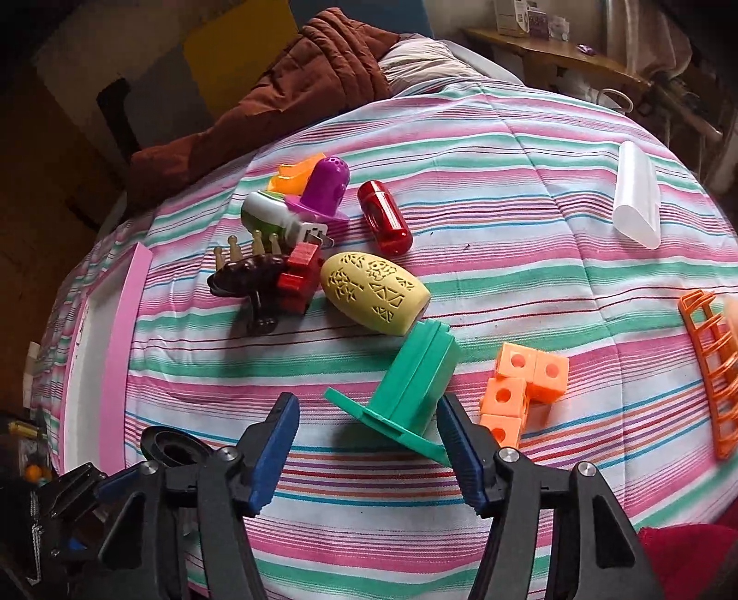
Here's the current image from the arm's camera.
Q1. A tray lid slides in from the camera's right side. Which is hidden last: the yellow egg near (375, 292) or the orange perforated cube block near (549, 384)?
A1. the yellow egg

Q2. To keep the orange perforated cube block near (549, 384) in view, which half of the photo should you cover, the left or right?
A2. left

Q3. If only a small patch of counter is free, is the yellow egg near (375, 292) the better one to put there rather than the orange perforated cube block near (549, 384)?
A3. no

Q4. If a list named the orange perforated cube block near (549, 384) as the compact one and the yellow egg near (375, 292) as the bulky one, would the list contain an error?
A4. no

